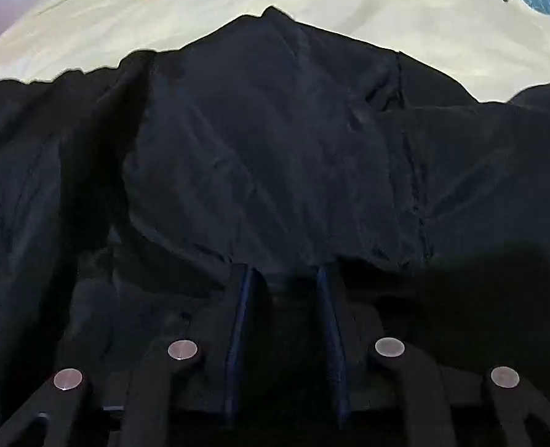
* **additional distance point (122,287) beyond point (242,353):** 4.0 cm
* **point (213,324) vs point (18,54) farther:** Point (18,54)
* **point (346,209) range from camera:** 11.0 cm
